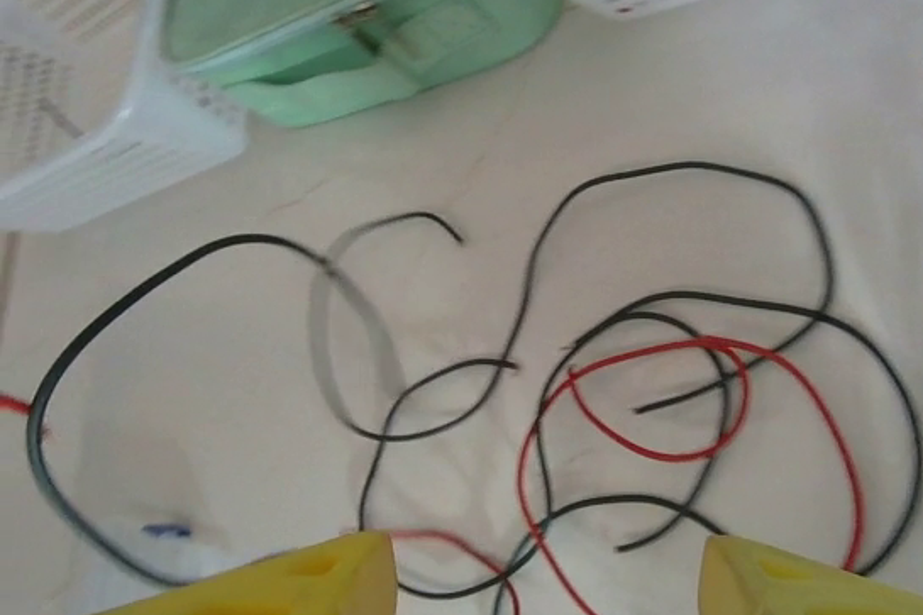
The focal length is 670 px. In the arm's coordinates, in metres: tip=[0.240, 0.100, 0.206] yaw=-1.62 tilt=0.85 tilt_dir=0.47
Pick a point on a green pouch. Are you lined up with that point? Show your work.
Green pouch: pixel (322, 22)
Going straight down, the gripper lands at: (791, 522)
Offset right in the image ≈ -0.199 m
Offset up in the image ≈ 0.247 m
Image right, in the arm's axes = (cos(yaw), sin(yaw)) = (cos(-1.62), sin(-1.62)) = (-0.049, -0.999)
Image up, in the arm's axes = (-sin(yaw), cos(yaw)) = (0.999, -0.049)
Move = offset right × image right + offset up × image up = -0.199 × (-0.049, -0.999) + 0.247 × (0.999, -0.049) = (0.257, 0.187) m
New position = tip + move = (0.240, 0.100) + (0.257, 0.187) = (0.497, 0.287) m
Length of the move = √(0.257² + 0.187²) = 0.318 m
Lined up (within 0.02 m)? 0.318 ≥ 0.02, so no
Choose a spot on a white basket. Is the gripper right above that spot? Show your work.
White basket: pixel (104, 124)
Going straight down, the gripper lands at: (791, 522)
Offset right in the image ≈ -0.363 m
Offset up in the image ≈ 0.226 m
Image right, in the arm's axes = (cos(yaw), sin(yaw)) = (cos(-1.62), sin(-1.62)) = (-0.049, -0.999)
Image up, in the arm's axes = (-sin(yaw), cos(yaw)) = (0.999, -0.049)
Move = offset right × image right + offset up × image up = -0.363 × (-0.049, -0.999) + 0.226 × (0.999, -0.049) = (0.244, 0.352) m
New position = tip + move = (0.240, 0.100) + (0.244, 0.352) = (0.484, 0.452) m
Length of the move = √(0.244² + 0.352²) = 0.428 m
Lined up (within 0.02 m)? 0.428 ≥ 0.02, so no
